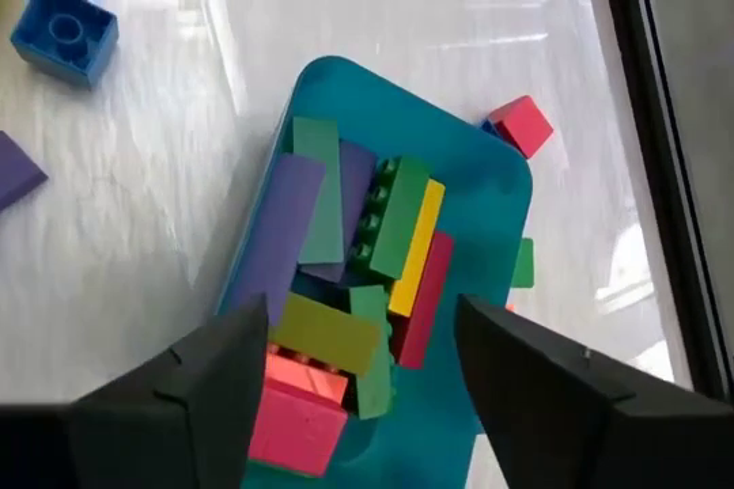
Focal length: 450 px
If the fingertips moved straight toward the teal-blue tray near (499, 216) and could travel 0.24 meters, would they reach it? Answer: Yes
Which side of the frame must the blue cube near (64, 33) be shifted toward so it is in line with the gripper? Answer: Right
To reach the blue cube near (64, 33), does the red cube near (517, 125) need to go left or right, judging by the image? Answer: Left
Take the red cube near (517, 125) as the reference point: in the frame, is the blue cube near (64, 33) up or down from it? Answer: Up
